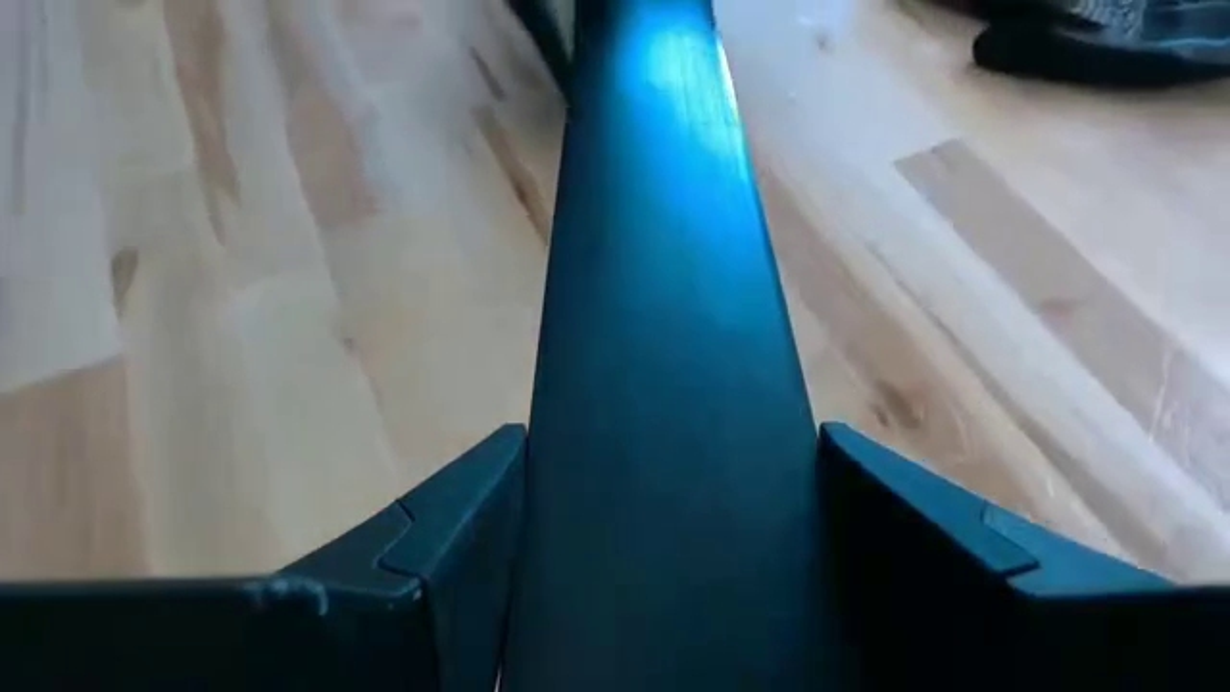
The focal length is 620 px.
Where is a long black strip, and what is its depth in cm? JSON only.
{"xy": [667, 594], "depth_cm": 7.9}
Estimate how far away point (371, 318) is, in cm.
26.3
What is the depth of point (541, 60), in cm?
34.3
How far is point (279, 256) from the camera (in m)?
0.278
